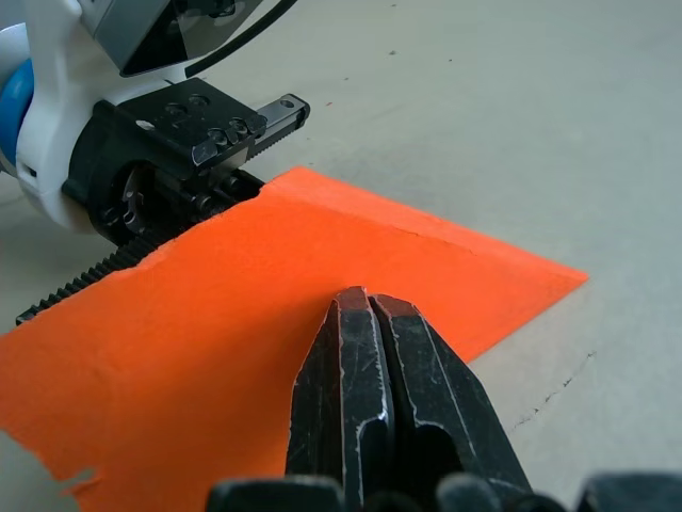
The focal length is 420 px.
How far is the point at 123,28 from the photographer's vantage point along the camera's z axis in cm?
9.4

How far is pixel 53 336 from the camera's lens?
0.315 ft

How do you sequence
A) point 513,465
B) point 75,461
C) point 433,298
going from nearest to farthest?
point 513,465 → point 75,461 → point 433,298

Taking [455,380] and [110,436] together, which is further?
[110,436]

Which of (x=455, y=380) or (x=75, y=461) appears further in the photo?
(x=75, y=461)

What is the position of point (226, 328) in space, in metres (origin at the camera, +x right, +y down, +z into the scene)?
(-0.029, 0.019, 0.105)

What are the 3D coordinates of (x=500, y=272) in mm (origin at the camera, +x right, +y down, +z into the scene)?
(49, 6, 130)

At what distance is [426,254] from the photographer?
121 millimetres

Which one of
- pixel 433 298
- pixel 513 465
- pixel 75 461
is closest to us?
pixel 513 465

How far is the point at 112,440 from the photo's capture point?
0.318 feet

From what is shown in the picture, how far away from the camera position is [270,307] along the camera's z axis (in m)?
0.109

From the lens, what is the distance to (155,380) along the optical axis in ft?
0.327

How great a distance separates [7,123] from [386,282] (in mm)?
122

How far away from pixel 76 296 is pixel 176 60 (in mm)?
71

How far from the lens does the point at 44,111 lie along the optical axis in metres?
0.113

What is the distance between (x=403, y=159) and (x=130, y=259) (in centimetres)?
14.1

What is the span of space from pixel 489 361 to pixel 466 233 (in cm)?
4.4

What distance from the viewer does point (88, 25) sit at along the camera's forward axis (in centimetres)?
9.6

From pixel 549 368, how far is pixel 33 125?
0.171 meters

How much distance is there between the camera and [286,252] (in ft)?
0.363

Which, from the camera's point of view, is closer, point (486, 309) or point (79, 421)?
point (79, 421)

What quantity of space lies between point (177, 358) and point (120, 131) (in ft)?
0.205

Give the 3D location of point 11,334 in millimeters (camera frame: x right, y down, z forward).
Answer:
(-76, 19, 95)
